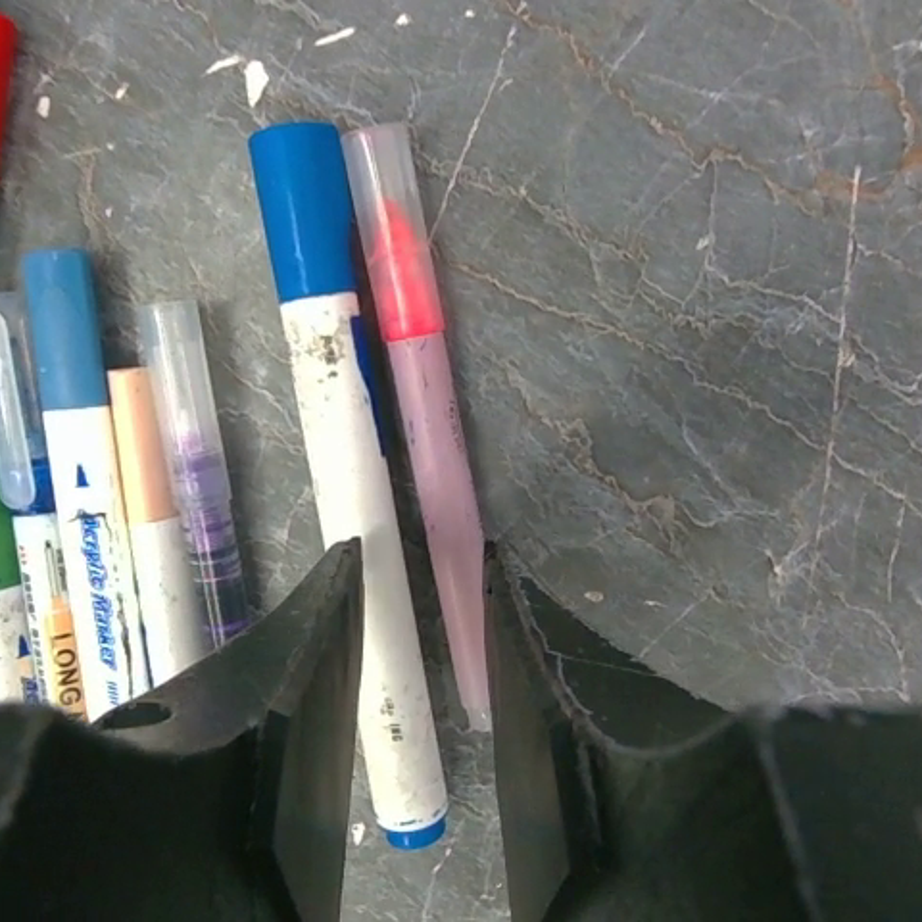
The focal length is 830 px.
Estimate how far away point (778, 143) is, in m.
0.16
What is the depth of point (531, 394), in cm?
16.6
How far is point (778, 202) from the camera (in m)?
0.16
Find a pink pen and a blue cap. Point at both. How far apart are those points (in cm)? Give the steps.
Pink pen: pixel (377, 145), depth ~ 15.1 cm
Blue cap: pixel (296, 158), depth ~ 14.8 cm
Difference in the image plane ~ 1.5 cm
Depth difference = 15.1 - 14.8 = 0.3 cm
Straight-line distance = sqrt(difference in the image plane**2 + depth difference**2) = sqrt(1.5**2 + 0.3**2) = 1.5 cm
